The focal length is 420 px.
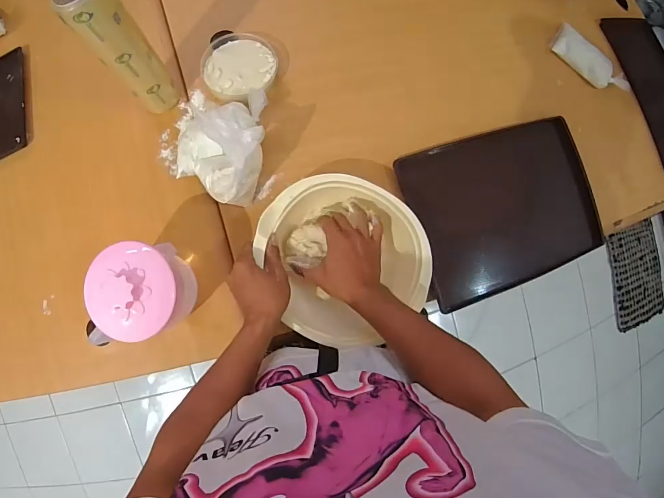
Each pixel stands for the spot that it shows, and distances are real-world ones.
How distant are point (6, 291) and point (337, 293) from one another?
56.8 centimetres

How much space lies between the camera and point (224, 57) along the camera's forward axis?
60.3 centimetres

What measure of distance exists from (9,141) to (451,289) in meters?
0.811

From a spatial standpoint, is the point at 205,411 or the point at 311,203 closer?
the point at 205,411

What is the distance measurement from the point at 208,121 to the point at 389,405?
1.306 feet

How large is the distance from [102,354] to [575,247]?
82.1cm

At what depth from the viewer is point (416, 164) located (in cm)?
62.4

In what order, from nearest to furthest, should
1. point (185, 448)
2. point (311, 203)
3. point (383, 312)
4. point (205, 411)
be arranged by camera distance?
point (185, 448)
point (205, 411)
point (383, 312)
point (311, 203)

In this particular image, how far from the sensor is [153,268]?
1.436ft

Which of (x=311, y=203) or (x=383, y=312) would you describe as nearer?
(x=383, y=312)

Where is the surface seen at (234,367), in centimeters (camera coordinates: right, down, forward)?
(-10.3, 12.9, 42.7)

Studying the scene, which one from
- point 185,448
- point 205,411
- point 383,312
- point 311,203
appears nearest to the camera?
point 185,448

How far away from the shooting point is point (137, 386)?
4.108 ft

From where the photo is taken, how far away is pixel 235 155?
0.480 meters

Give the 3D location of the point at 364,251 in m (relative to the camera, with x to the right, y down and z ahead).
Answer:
(0.042, 0.003, 0.533)

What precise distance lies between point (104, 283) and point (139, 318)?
59 mm

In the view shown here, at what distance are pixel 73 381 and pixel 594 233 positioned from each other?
0.935m

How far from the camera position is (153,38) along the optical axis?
62.2cm

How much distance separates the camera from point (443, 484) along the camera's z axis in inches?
8.73

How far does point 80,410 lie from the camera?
119.8 cm

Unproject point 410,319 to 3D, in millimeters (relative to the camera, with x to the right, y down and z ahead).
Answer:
(93, 79, 472)

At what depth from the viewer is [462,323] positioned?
138.8 centimetres
